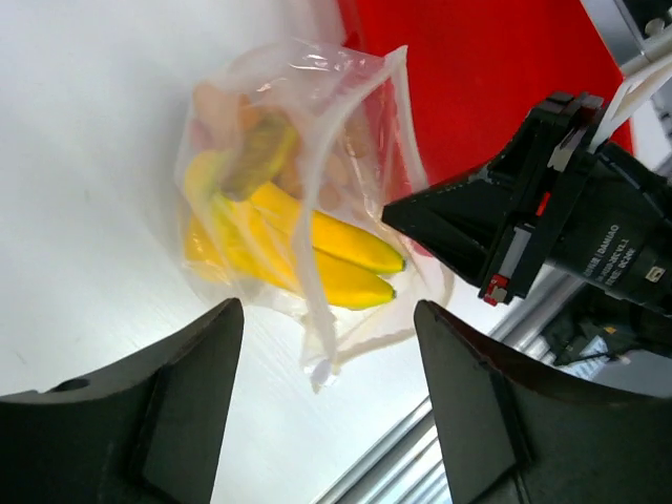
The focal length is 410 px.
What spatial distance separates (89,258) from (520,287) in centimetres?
35.2

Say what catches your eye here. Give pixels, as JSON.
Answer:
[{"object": "strip", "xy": [315, 362]}]

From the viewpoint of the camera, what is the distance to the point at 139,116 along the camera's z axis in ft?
1.193

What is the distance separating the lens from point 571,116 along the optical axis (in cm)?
17.3

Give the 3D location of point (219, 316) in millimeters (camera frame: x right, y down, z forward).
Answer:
(-34, 18, 120)

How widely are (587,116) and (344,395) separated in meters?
0.364

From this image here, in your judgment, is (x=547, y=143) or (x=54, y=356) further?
(x=54, y=356)

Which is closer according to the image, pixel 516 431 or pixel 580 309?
pixel 516 431

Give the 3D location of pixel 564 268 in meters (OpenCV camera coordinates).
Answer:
(0.113, 0.006, 0.203)

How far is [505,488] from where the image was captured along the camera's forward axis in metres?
0.075

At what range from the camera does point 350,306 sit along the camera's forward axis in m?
0.316

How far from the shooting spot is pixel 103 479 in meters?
0.062

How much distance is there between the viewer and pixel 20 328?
1.154ft

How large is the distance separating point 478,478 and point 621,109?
0.533 ft

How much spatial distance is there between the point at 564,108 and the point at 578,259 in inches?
2.76

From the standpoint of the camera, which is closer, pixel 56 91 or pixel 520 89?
pixel 56 91

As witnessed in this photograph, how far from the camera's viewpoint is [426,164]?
45.4 cm

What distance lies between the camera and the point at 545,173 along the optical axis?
18.7 cm
